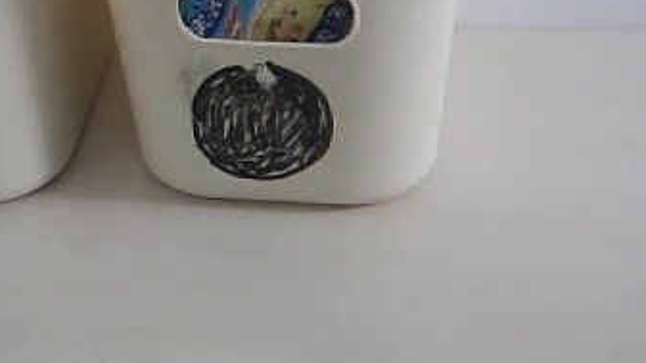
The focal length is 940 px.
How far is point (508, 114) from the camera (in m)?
0.558
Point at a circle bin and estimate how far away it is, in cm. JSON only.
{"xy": [420, 50], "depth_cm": 43.4}
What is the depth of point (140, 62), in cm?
44.4
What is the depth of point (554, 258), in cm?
44.1
